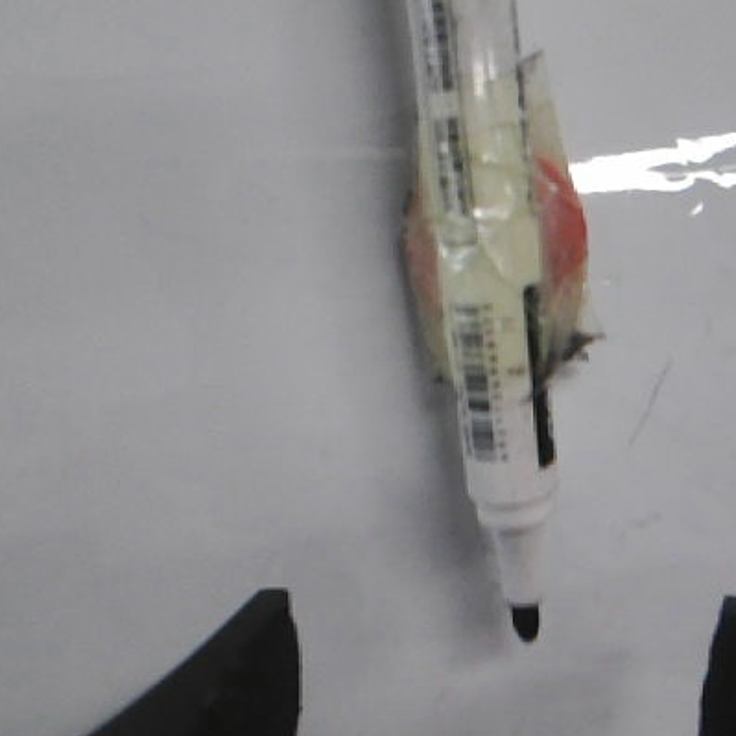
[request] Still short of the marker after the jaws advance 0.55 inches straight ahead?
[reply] Yes
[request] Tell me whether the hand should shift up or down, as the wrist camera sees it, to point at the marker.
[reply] Up
